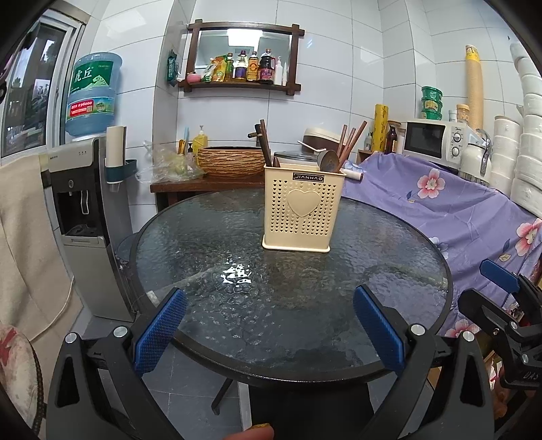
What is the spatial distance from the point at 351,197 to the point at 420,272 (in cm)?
62.5

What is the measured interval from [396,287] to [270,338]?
0.23 meters

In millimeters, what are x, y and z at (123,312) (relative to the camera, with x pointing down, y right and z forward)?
(445, -772, 825)

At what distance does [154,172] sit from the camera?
0.85 m

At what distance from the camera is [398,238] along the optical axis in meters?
0.48

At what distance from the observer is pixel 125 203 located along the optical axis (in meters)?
0.87

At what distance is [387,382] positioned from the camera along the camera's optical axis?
65.7 cm

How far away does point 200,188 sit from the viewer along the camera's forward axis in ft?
2.91

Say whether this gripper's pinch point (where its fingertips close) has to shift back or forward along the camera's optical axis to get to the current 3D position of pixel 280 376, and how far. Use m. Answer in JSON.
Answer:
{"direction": "forward", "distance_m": 0.034}

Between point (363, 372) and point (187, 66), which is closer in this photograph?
point (363, 372)

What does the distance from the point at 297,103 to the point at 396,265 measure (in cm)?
123.3

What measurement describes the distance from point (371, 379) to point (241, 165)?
911mm

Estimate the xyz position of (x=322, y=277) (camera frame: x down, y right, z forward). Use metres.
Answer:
(0.081, 0.086, 0.328)

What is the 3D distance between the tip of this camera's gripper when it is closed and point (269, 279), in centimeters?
19.2

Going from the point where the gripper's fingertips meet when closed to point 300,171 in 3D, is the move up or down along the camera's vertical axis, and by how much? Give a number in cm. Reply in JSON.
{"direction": "up", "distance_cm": 12.8}

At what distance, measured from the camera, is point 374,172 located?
1088mm

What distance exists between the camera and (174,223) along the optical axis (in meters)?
0.48

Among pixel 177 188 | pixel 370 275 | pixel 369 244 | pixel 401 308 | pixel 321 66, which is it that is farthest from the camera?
pixel 321 66

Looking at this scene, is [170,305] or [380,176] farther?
[380,176]

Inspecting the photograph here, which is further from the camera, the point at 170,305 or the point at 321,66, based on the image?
the point at 321,66

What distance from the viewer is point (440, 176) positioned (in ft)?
2.28

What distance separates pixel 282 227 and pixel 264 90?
116.0 centimetres

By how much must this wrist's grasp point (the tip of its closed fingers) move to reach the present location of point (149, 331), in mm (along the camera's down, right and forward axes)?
(9, -51, -61)

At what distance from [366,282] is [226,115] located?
125.6cm

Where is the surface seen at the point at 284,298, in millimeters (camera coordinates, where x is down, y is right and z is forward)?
(99, 20, 279)

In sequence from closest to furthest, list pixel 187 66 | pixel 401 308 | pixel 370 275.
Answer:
1. pixel 401 308
2. pixel 370 275
3. pixel 187 66

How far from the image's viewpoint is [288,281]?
1.027 feet
